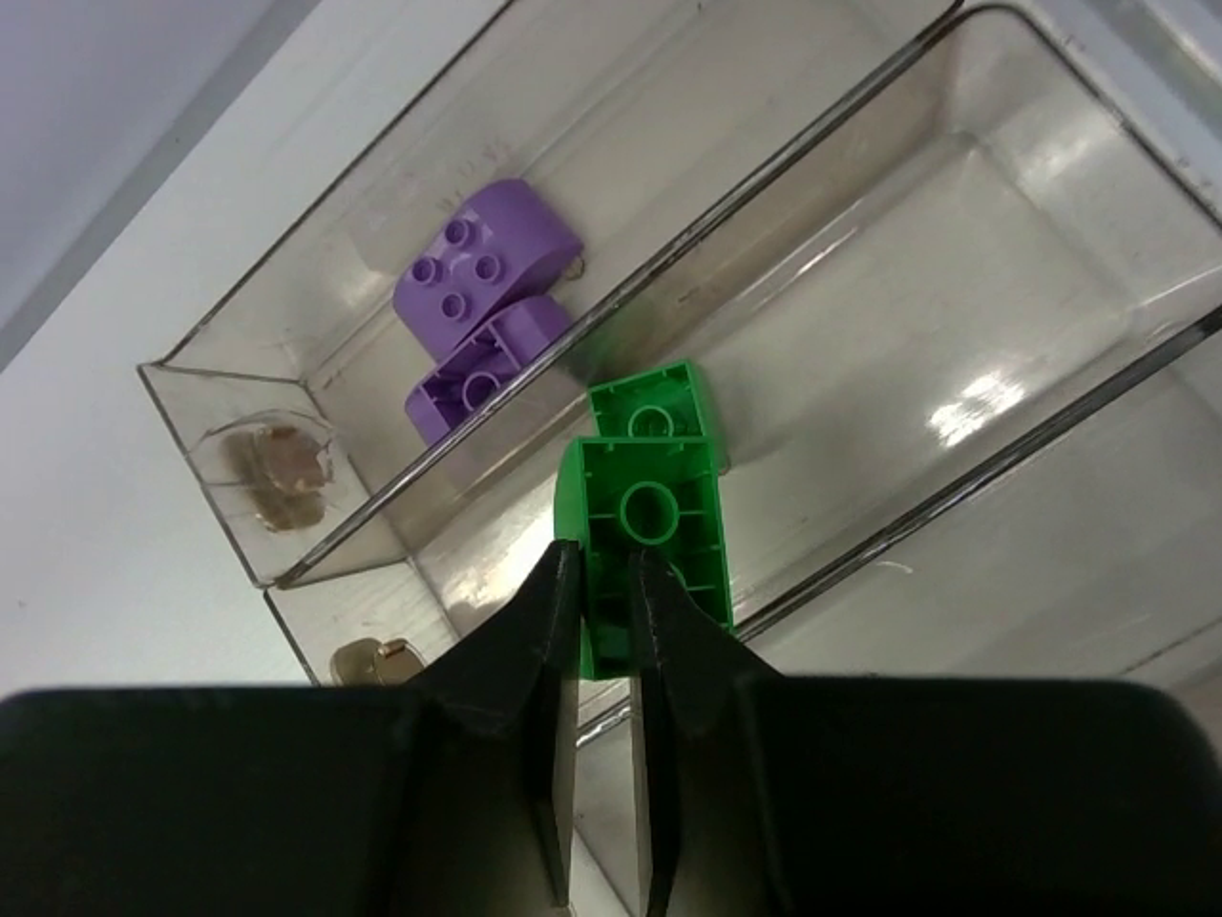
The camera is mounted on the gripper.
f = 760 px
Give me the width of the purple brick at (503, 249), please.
31 millimetres
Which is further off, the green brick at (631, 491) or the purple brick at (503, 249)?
the purple brick
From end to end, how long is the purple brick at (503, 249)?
58 millimetres
